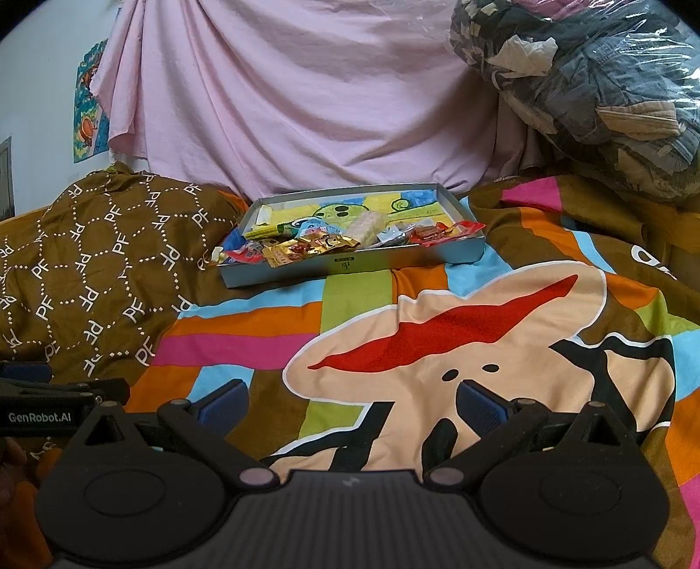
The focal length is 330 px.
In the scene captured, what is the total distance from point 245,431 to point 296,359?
102 millimetres

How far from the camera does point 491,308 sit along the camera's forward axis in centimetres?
31.1

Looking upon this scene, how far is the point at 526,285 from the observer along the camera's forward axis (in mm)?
307

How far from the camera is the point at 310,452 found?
21.6 cm

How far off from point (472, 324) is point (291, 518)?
0.954 ft

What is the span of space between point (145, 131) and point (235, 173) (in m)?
0.26

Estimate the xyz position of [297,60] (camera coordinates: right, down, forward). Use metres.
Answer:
(-0.113, -0.498, 0.520)

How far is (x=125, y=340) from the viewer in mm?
309

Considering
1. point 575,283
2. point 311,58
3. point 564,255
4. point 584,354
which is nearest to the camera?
point 584,354

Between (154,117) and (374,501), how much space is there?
783 millimetres

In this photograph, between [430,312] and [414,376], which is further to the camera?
[430,312]

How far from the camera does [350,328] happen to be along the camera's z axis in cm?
34.7

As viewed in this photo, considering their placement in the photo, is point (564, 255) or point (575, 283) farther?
point (564, 255)

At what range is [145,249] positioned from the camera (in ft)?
1.28

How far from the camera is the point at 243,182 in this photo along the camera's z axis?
581 millimetres

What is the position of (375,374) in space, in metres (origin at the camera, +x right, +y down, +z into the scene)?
(0.021, 0.067, 0.301)

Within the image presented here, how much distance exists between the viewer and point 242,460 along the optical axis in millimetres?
61

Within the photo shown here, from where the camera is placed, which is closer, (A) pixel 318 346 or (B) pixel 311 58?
(A) pixel 318 346

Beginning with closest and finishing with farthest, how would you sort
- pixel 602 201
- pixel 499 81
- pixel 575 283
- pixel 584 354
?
pixel 584 354
pixel 575 283
pixel 602 201
pixel 499 81

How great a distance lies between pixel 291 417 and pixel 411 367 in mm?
118

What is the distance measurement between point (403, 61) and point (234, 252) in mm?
519

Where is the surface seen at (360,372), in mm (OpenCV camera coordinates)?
(8, 66, 307)

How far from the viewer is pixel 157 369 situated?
12.28 inches
